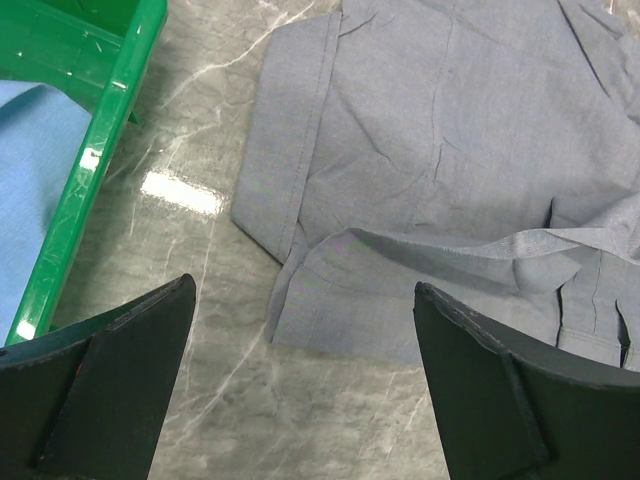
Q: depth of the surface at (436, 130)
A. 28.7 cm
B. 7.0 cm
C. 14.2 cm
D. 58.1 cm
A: A
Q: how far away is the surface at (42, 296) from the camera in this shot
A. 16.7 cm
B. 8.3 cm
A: A
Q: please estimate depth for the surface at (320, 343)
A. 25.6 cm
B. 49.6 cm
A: A
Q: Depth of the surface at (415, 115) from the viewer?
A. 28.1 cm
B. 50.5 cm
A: A
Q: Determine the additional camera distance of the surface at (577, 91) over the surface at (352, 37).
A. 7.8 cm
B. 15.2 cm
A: A
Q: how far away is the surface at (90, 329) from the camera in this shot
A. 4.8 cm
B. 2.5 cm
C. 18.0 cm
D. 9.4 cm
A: D
